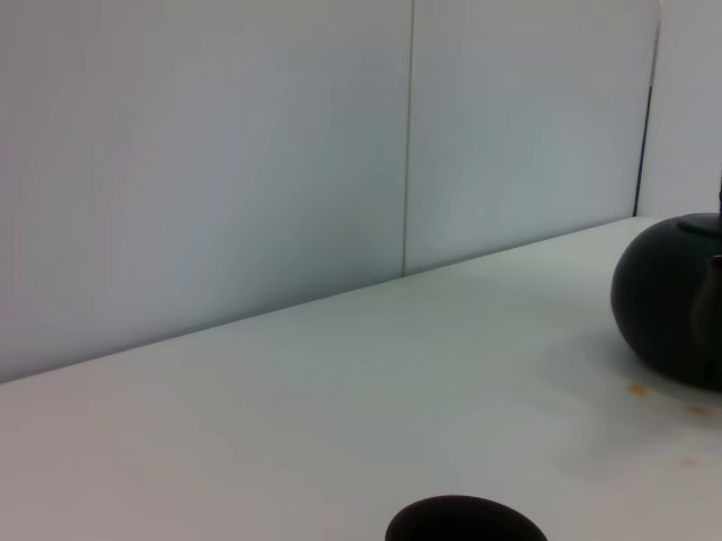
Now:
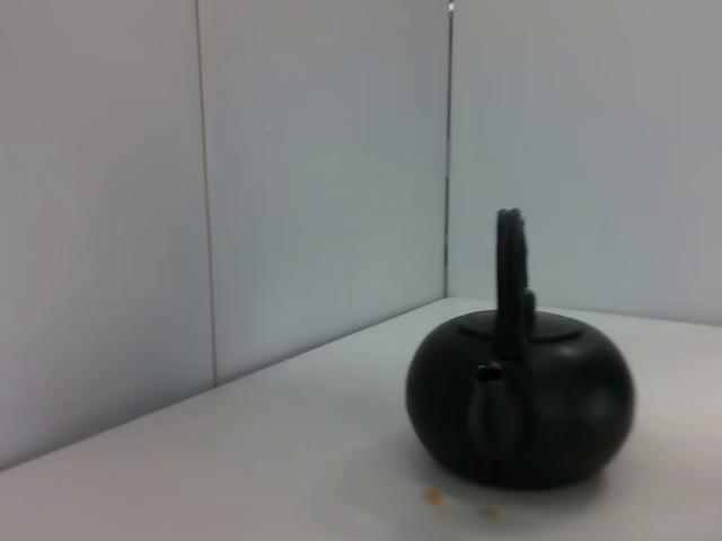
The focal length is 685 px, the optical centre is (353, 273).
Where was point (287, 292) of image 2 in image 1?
[477, 193]
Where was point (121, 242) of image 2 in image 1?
[333, 131]
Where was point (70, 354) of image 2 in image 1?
[286, 231]
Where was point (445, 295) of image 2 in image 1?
[634, 214]
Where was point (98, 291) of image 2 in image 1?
[311, 175]
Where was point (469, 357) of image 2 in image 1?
[693, 253]
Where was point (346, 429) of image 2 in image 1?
[540, 325]
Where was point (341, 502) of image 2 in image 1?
[540, 383]
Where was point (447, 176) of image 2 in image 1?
[653, 82]
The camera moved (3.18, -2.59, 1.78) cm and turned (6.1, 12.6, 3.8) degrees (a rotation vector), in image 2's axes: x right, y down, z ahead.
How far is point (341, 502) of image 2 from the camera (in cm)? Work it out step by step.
Match in image 1: (540, 383)
Lens distortion: small
Without the rotation = (540, 383) rotated by (-6.1, -12.6, -3.8) degrees = (396, 447)
Shift in x = 396 − 341 = 55 px
Pixels from centre = 396 − 353 = 43 px
Depth = (focal length × move right − pixels from centre × move ahead) / shift = (685 × 3.18 − 43 × 1.78) / 55 = (2178.3 − 76.54) / 55 = 2101.76 / 55 = 38.2 cm
